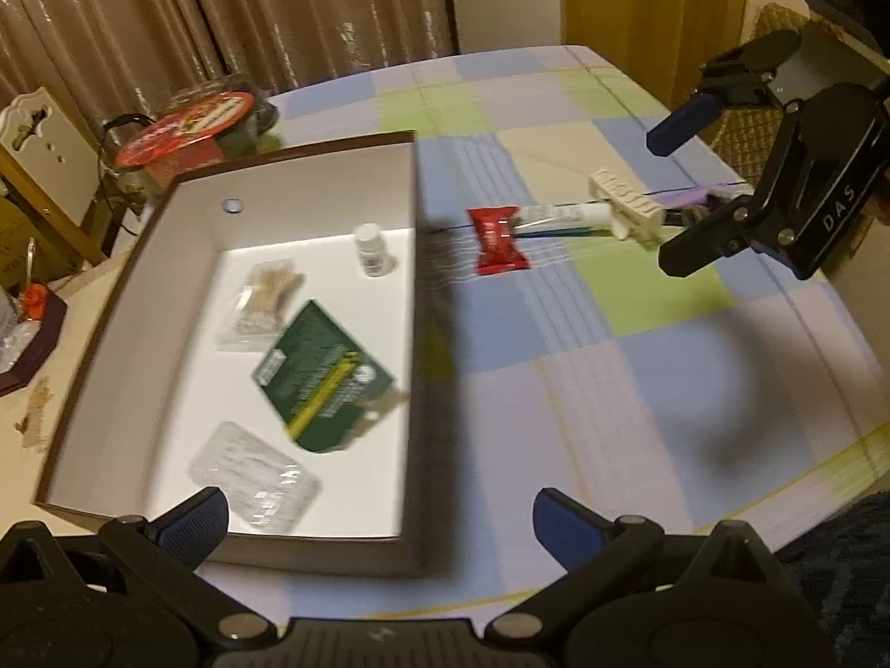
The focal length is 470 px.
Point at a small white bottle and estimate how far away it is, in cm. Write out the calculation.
Location: (372, 251)
Edges: (363, 224), (381, 275)
Apparent span = √((381 - 363)² + (275 - 224)²) = 54 px
Real span ≈ 5.1 cm
Depth = focal length · real span / apparent span = 470 · 5.1 / 54 = 44.4 cm
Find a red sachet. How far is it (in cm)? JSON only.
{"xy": [496, 241], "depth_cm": 40.6}
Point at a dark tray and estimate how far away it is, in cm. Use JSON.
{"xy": [31, 361], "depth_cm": 85.4}
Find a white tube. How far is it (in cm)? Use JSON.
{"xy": [561, 217], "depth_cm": 41.2}
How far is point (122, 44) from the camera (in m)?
1.103
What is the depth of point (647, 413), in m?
0.318
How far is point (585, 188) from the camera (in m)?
0.457
